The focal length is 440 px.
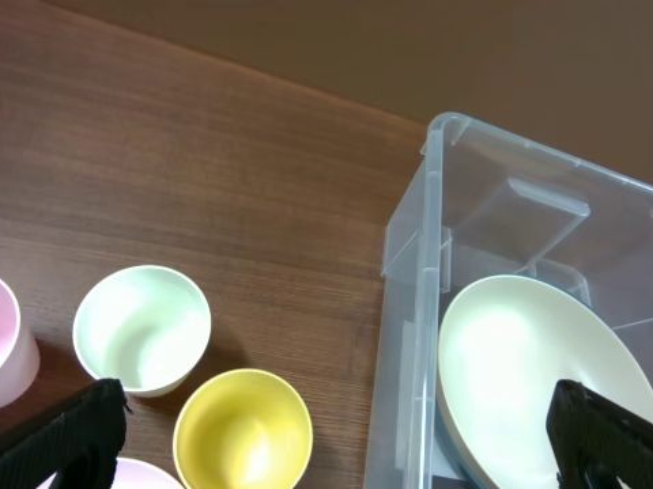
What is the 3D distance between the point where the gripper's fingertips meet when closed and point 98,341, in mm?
235

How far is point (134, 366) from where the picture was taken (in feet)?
1.062

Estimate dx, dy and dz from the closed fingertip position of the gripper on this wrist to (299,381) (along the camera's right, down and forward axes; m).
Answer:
(-0.023, 0.075, 0.258)

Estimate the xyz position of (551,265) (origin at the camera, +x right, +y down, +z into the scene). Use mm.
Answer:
(248, 23, 476)

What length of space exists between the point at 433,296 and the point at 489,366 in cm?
16.6

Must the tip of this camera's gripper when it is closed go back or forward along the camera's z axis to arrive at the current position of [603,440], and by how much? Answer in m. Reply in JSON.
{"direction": "back", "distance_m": 0.021}

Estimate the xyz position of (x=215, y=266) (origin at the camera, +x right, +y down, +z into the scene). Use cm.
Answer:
(-9.5, 1.9, 38.2)

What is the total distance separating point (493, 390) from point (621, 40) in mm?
362

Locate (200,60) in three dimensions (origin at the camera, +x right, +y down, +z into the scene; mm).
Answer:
(-140, -205, 495)

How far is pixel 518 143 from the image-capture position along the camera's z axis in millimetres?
360

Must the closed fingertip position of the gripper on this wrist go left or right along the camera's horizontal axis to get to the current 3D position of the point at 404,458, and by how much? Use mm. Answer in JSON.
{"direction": "right", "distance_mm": 42}

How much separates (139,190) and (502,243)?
0.358 meters

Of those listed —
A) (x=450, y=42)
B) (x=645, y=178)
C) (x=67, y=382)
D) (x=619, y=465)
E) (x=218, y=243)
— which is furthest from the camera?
(x=645, y=178)

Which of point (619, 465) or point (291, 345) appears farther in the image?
point (291, 345)

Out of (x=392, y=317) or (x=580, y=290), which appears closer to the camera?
(x=392, y=317)

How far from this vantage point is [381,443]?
320 millimetres

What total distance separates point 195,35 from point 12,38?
0.566 feet

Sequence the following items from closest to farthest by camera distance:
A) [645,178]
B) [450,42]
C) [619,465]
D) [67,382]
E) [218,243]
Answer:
[619,465] → [67,382] → [218,243] → [450,42] → [645,178]

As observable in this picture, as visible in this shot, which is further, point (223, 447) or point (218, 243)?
point (218, 243)

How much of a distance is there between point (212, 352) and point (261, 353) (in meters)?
0.038

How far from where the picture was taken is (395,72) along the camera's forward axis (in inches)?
19.24

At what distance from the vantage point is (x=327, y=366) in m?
0.365

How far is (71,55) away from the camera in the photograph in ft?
1.478

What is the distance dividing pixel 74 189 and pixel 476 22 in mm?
405

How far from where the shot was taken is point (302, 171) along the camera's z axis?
457 mm

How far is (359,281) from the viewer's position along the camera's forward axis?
412mm

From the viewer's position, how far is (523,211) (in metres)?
0.410
